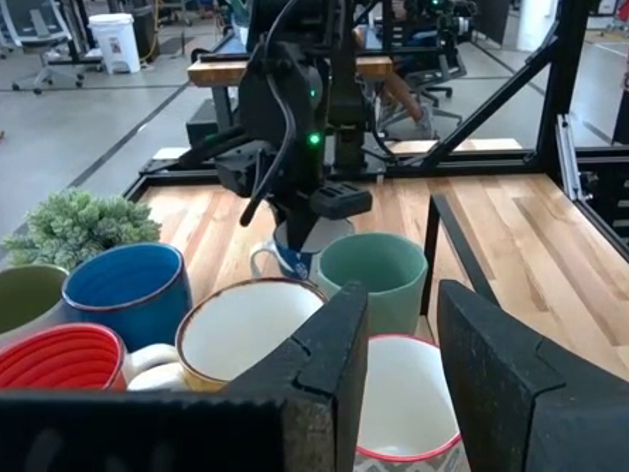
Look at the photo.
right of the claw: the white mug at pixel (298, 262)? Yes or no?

no

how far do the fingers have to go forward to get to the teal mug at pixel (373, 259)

277 millimetres

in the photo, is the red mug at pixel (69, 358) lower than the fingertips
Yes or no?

yes

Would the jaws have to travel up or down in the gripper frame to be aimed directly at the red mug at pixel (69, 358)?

down

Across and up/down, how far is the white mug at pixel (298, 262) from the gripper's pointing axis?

left 84 millimetres, down 156 millimetres

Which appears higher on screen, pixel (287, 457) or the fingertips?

the fingertips

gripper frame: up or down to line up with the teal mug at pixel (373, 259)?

down

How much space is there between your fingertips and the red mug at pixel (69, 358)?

287 millimetres

